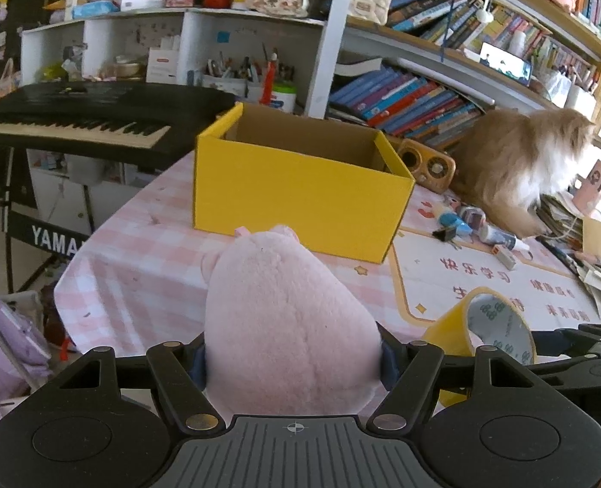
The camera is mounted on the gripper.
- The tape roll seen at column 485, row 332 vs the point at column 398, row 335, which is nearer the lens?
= tape roll seen at column 485, row 332
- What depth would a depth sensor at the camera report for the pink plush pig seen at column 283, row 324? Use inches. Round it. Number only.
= 4
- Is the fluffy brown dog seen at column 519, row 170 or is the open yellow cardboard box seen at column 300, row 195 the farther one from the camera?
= fluffy brown dog
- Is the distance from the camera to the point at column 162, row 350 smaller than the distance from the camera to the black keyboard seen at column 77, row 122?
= Yes
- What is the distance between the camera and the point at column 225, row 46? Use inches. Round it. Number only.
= 36
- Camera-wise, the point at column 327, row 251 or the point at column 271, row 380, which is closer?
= point at column 271, row 380
